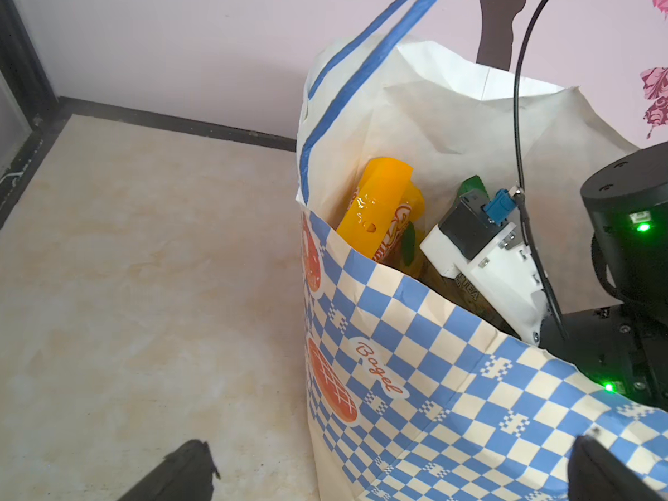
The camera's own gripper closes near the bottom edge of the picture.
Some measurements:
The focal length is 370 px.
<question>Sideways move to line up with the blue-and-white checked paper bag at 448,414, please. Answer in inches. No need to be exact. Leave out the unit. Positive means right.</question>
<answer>1</answer>
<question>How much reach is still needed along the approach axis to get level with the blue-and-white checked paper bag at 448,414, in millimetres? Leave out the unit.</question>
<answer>46</answer>
